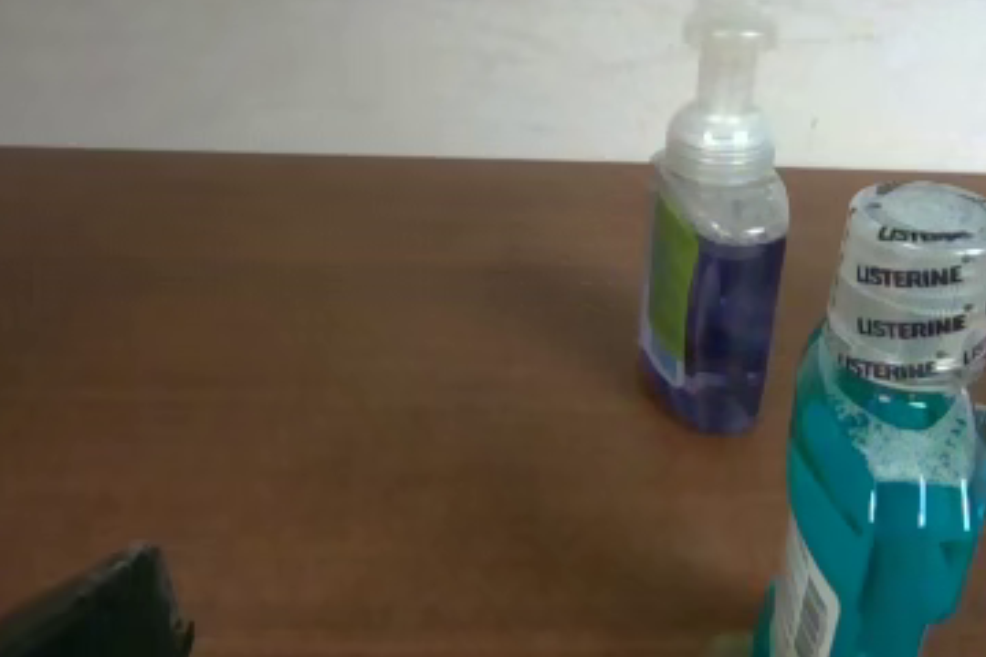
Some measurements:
Only counting the approach direction, the mouthwash bottle at 877,496 is forward of the fingertip plane by 0.06 m.
The lateral move that lines the hand up with the mouthwash bottle at 877,496 is 0.05 m to the right.
